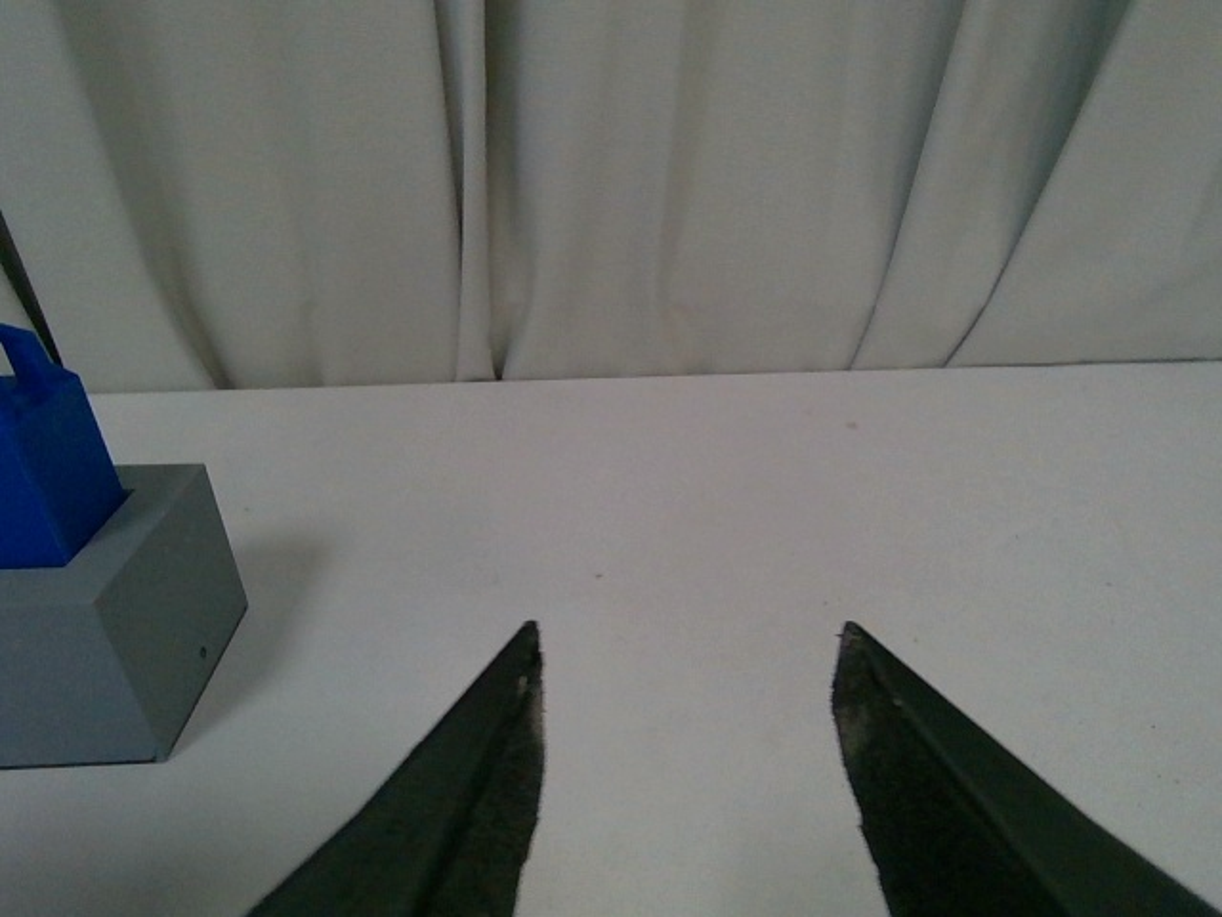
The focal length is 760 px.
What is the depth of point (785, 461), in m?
0.503
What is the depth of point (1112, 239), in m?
0.554
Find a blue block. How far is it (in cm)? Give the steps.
Pixel: (62, 488)
Edge pixels: (62, 369), (62, 566)
Apparent span = 566 - 369 = 197 px
True span ≈ 7.1 cm
Distance = focal length × true span / apparent span = 760 × 7.1 / 197 = 27.4 cm
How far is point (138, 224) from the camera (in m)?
0.500
